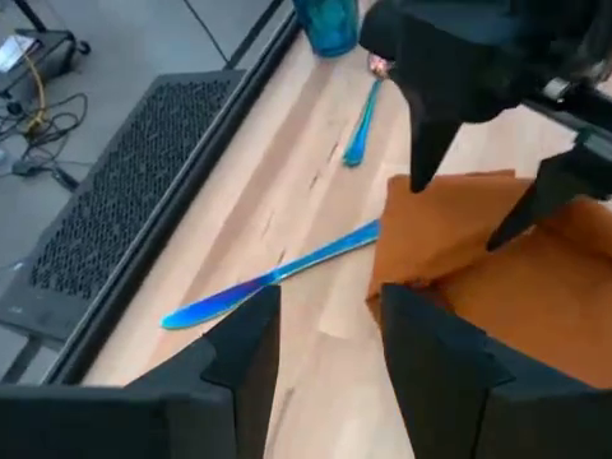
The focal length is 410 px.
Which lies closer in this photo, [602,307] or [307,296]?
[602,307]

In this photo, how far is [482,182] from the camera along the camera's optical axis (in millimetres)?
271

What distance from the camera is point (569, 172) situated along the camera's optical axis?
17.9 centimetres

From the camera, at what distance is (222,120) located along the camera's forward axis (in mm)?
483

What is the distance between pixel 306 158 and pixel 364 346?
20.9 cm

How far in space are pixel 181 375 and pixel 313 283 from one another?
0.956 feet

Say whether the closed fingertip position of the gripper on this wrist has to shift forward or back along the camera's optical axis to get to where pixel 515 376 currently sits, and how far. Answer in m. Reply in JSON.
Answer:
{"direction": "back", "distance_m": 0.049}

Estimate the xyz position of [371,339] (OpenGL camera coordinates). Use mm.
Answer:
(49, -83, -309)

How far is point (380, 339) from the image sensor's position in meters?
0.307

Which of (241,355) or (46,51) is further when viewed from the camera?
(46,51)

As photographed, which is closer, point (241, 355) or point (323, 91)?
point (241, 355)

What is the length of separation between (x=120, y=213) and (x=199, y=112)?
9.72 inches

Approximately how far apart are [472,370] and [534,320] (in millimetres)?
231

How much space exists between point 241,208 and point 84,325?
0.594 feet

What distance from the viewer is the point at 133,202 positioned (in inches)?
27.25

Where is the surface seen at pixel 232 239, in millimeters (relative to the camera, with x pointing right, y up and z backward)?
(-71, -9, -398)

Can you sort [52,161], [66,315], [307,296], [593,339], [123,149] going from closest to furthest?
[593,339] → [307,296] → [66,315] → [123,149] → [52,161]

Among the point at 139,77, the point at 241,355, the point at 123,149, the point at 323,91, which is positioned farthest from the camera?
the point at 139,77

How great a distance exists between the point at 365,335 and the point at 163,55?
2264 millimetres

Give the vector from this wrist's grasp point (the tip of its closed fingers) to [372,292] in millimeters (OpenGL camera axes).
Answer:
(37, -22, -169)

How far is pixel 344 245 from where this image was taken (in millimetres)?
358

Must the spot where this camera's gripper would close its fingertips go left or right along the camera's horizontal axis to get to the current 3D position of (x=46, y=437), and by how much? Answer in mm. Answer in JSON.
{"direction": "left", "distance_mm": 30}

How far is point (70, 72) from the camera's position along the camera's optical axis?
2.347 meters

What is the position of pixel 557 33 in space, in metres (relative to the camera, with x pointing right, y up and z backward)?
(0.086, 0.067, -0.142)

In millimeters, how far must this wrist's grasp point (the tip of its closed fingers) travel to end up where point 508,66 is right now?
102

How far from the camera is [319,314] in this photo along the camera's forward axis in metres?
0.331

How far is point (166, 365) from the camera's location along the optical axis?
63 mm
